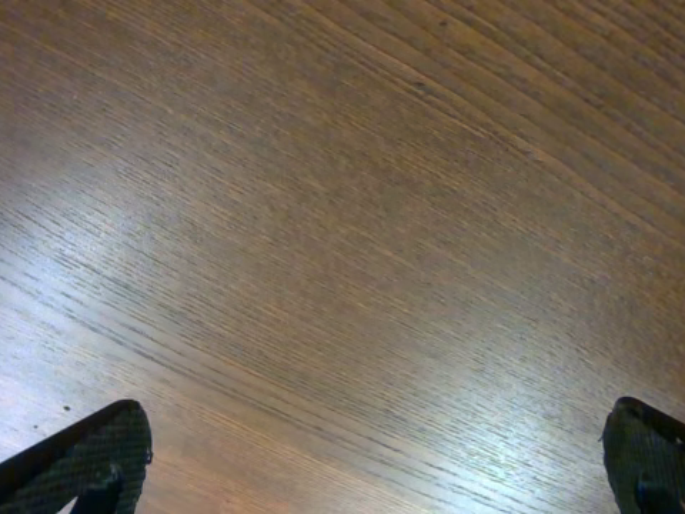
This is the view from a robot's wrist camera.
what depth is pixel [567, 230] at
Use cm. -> 16.4 cm
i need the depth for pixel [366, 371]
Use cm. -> 20.9 cm
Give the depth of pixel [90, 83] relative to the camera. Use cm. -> 18.2 cm
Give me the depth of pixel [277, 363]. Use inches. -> 8.6 in
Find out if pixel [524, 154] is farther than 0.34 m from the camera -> no
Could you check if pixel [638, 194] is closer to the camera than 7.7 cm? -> no
